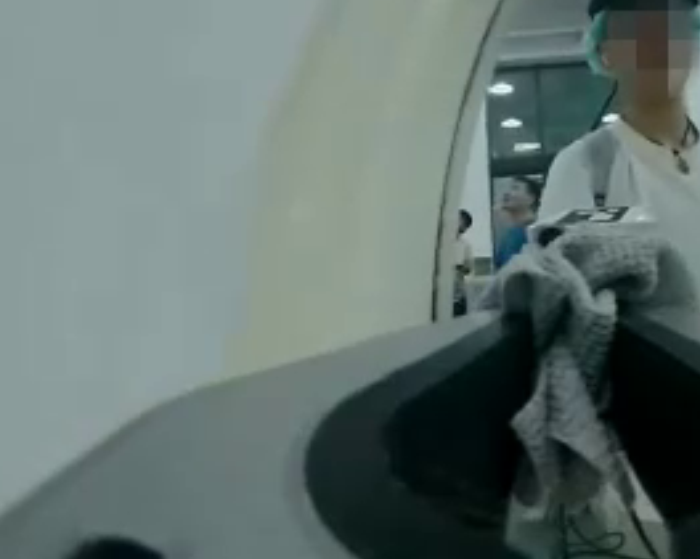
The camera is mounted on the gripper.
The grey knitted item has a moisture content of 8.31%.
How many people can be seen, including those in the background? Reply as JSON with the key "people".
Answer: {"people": 3}
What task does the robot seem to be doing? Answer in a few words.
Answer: Handling a grey cloth
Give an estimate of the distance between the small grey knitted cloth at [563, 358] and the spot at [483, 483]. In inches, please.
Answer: 1.5
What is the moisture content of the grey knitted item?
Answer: The grey knitted item's moisture content is 8.31%.
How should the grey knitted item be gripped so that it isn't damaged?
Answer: Pinch a thick fold of it firmly and avoid snagging or pulling the loose knit.
